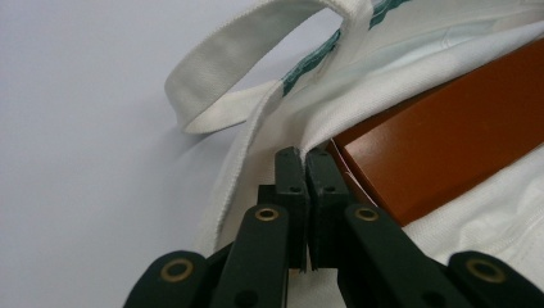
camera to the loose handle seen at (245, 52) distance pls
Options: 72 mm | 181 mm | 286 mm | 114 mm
114 mm
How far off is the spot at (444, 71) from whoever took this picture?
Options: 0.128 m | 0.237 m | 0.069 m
0.128 m
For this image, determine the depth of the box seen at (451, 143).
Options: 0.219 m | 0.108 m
0.108 m
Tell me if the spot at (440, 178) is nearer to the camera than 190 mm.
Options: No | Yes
Yes
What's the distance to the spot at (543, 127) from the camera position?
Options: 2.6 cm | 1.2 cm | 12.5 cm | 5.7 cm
12.5 cm
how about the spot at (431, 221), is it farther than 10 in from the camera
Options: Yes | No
No
